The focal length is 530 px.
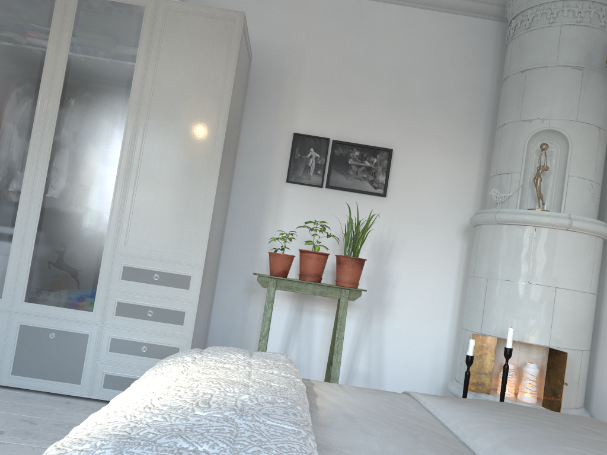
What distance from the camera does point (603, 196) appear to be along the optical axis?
326cm

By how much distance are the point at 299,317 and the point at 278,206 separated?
0.76 m

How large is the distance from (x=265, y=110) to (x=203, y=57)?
2.64ft

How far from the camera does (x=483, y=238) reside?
10.1 ft

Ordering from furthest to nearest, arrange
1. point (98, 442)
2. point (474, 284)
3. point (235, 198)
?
point (235, 198) > point (474, 284) > point (98, 442)

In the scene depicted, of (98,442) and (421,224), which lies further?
(421,224)

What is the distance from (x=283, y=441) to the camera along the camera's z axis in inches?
29.8

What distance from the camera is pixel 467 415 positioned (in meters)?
1.19

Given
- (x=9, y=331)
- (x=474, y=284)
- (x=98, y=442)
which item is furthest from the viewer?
(x=474, y=284)

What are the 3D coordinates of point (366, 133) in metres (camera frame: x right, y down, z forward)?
(0.43, -0.71, 3.60)

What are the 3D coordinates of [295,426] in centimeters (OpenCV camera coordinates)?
(-1, 30, 85)

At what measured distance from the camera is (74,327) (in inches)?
108

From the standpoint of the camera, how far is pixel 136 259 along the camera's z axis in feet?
9.10

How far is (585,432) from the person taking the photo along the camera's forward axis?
1081mm

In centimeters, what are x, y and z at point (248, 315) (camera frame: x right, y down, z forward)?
(-37, 52, 352)

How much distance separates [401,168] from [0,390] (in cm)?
271

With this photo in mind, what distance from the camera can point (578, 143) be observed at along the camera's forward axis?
9.51ft

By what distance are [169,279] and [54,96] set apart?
1153mm

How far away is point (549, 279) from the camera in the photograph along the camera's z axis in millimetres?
2805

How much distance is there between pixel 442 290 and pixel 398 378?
2.18 feet

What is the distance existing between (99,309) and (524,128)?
2.55m

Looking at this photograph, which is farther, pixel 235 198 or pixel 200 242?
pixel 235 198

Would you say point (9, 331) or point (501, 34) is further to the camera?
point (501, 34)
